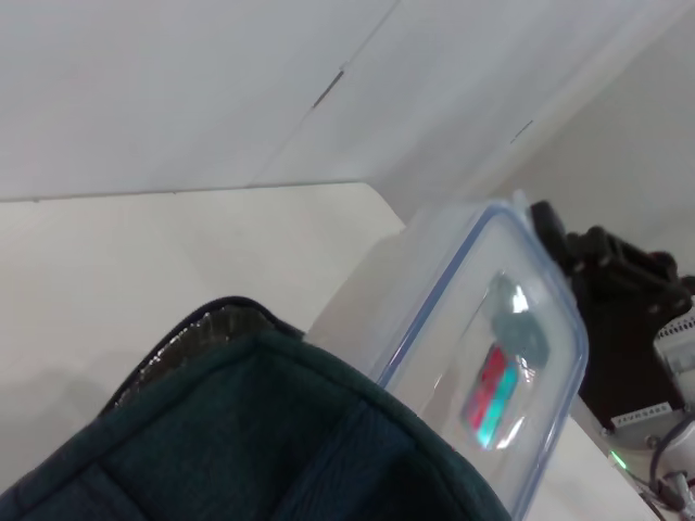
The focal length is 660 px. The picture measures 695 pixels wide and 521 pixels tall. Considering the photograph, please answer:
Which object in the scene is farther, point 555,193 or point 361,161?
point 555,193

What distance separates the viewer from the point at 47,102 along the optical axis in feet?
1.212

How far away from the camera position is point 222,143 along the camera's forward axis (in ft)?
1.749

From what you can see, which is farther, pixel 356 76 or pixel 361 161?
pixel 361 161

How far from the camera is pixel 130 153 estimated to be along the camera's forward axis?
46.3 centimetres

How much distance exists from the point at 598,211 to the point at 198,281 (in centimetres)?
119.7

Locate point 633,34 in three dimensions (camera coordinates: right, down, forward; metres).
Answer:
(0.511, -0.401, 1.164)

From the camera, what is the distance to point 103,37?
1.168ft

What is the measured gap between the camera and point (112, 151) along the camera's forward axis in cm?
44.6

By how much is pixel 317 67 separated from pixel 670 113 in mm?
1115

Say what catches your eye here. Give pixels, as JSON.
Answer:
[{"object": "bag", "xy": [273, 435]}, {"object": "lunch box", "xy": [478, 359]}]

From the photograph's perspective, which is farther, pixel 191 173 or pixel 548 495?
pixel 548 495

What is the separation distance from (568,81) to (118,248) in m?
0.917

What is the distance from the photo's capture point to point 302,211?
2.273ft

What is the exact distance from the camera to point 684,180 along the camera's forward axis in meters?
1.386

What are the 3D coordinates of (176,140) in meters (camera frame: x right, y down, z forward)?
(-0.120, -0.090, 0.485)

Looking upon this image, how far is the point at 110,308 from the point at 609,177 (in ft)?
4.219

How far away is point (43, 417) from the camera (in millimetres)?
344
